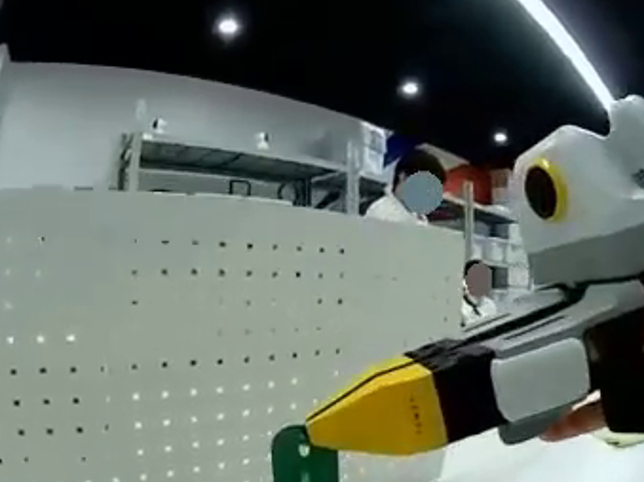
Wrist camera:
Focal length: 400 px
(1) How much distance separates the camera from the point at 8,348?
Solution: 0.227 m from the camera.
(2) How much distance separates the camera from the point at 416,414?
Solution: 0.115 m from the camera.
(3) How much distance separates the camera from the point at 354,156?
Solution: 2.832 m from the camera.
